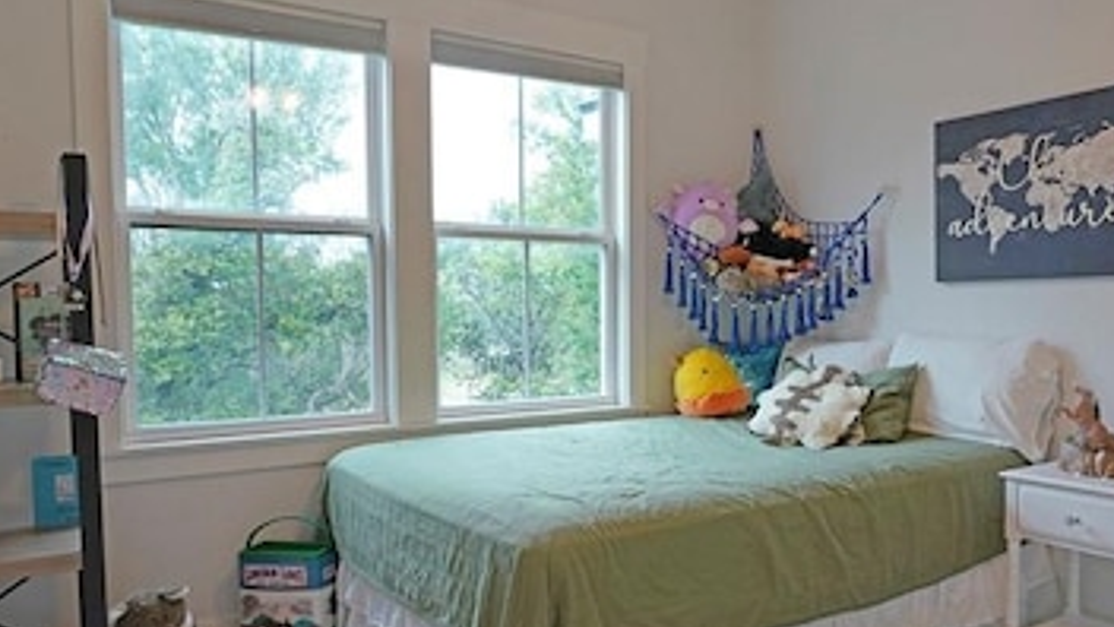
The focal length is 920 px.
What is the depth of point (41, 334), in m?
2.479
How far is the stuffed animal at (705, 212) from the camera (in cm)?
394.2
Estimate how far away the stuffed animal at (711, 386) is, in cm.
383.8
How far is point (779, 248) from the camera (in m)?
3.967
